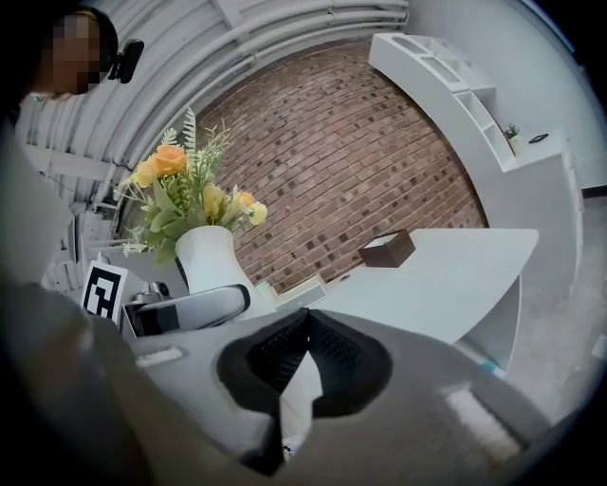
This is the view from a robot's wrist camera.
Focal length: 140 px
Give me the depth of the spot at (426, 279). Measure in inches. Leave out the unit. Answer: 12.4
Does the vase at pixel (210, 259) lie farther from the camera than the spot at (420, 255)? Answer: No.
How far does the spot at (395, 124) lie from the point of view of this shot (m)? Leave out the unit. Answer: 0.687
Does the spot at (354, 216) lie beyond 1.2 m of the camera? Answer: No.
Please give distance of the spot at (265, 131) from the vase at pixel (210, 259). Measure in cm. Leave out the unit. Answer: 102.9
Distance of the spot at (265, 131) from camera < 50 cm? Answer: No.
